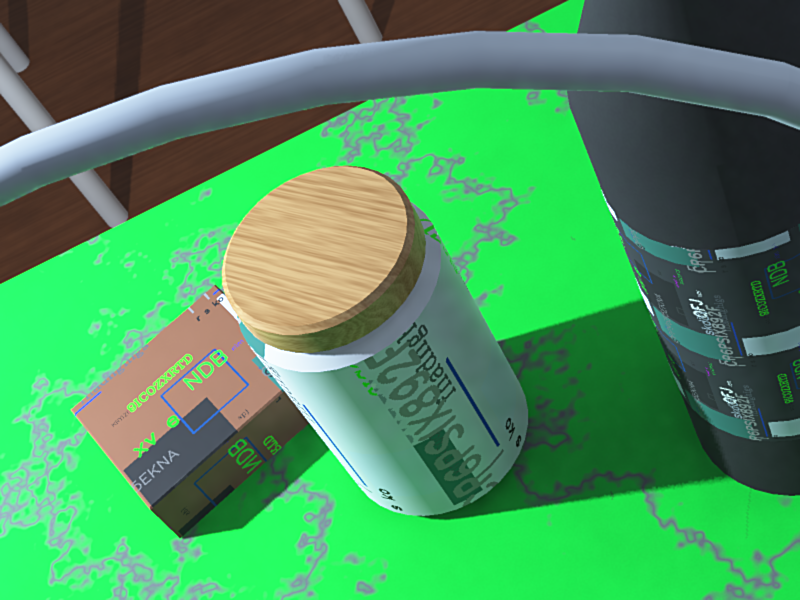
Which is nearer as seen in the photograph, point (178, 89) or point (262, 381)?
point (178, 89)

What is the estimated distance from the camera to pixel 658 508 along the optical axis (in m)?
0.55

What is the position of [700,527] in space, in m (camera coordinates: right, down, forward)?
(0.108, 0.081, 0.535)

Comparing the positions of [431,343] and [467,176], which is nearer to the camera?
[431,343]

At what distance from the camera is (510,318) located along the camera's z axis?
617 millimetres

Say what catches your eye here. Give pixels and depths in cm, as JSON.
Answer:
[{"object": "box", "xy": [191, 414], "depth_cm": 61.1}]

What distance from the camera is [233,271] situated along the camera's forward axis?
50.2 cm

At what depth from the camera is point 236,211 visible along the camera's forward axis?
709 millimetres

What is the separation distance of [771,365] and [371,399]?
13.2 cm

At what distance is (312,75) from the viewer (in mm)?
237

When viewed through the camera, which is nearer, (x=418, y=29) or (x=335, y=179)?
(x=335, y=179)

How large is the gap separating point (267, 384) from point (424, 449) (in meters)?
0.10

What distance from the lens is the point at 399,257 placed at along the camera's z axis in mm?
480

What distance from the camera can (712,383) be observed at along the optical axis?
0.48 m

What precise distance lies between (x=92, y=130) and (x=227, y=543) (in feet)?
1.24

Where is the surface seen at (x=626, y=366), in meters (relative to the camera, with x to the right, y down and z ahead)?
(0.089, 0.026, 0.585)

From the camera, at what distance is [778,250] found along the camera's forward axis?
0.42m

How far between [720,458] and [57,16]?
5.695 feet
